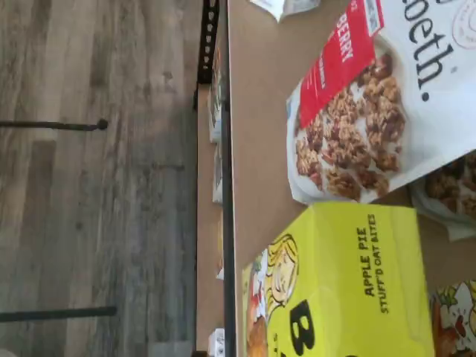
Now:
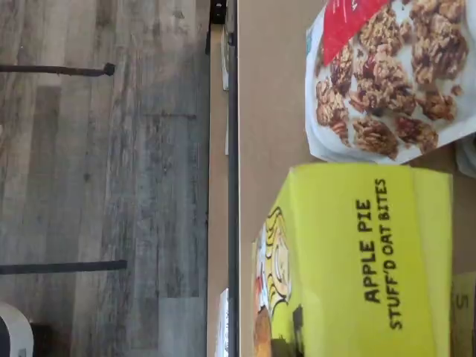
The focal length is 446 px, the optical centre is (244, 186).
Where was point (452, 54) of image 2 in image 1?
[394, 124]
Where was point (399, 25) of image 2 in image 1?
[356, 102]
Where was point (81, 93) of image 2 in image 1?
[75, 146]
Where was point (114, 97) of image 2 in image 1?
[107, 150]
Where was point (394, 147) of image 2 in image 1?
[358, 192]
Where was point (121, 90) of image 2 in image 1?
[113, 143]
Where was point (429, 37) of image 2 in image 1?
[377, 112]
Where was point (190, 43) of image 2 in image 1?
[179, 100]
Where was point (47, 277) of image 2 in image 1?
[38, 325]
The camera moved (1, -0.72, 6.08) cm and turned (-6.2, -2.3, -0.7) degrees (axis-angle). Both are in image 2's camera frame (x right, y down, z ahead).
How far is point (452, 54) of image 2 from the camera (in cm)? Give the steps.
In image 1: (394, 124)
Lens distortion: small
Corrected for the turn = (394, 124) rotated by (6.2, 2.3, 0.7) degrees = (419, 75)
Parallax in x = 419 − 452 = -33 px
Pixels from centre = 419 − 244 = 175 px
Depth = (focal length × move right − pixels from centre × move ahead) / parallax = (446 × 1 − 175 × 6.08) / (-33) = (446 − 1064) / (-33) = -618 / (-33) = 18.7 cm
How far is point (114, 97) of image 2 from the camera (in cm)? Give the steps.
In image 1: (107, 150)
Lens distortion: small
Corrected for the turn = (107, 150) rotated by (6.2, 2.3, 0.7) degrees = (125, 100)
Parallax in x = 125 − 114 = 11 px
Pixels from centre = 125 − 244 = -119 px
Depth = (focal length × move right − pixels from centre × move ahead) / parallax = (446 × 1 − (-119) × 6.08) / 11 = (446 − (-723.52)) / 11 = 1169.52 / 11 = 106.3 cm
